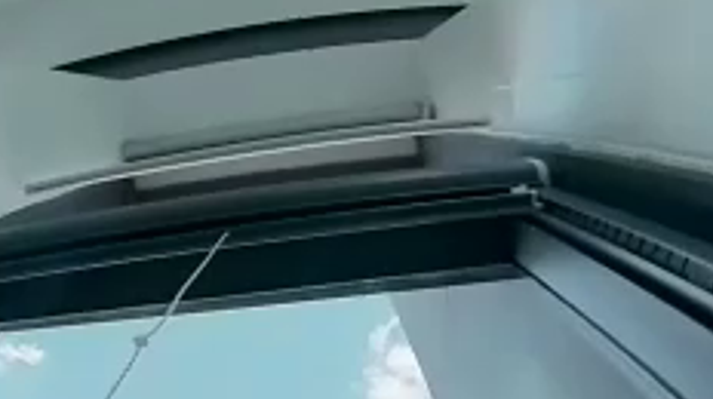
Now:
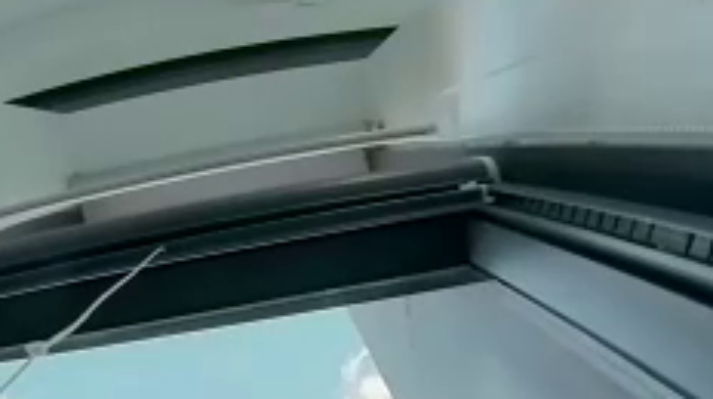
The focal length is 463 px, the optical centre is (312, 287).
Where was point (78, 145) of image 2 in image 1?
[131, 114]
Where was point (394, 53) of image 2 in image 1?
[451, 41]
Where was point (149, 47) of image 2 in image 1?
[204, 17]
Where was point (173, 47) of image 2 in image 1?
[228, 18]
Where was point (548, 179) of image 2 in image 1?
[595, 192]
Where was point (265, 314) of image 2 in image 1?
[316, 297]
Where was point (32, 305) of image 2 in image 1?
[99, 279]
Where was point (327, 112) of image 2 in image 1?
[379, 91]
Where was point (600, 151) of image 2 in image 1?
[646, 172]
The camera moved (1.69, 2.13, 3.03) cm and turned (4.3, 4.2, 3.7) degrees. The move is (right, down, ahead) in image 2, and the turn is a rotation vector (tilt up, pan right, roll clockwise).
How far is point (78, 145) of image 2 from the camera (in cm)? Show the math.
Same point in image 1: (131, 114)
Lens distortion: too large to triangulate
Depth by eye ≈ 106.5 cm
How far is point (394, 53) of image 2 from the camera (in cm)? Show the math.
Same point in image 1: (451, 41)
Lens distortion: too large to triangulate
Depth by eye ≈ 86.0 cm
